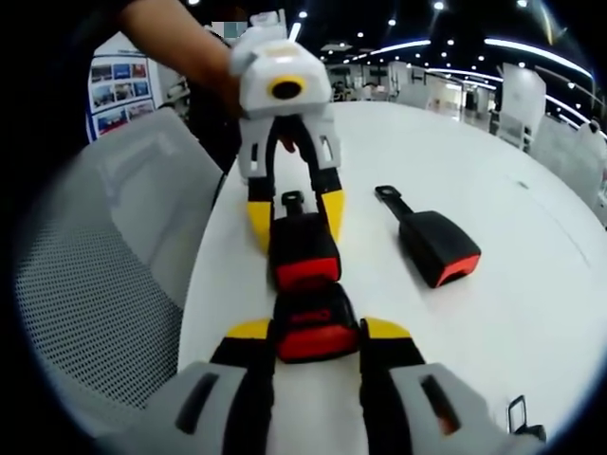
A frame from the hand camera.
Q: Distance of pixel <346, 83> from the lens?
A: 190.8 inches
Q: What's the front-to-back distance from pixel <404, 339> to pixel <467, 215>, relative to the camera?
A: 4.7 inches
Q: Report the depth value at pixel <211, 162>.
A: 13.2 inches
Q: what is distance of pixel <216, 391> to the camera
A: 1.7 inches
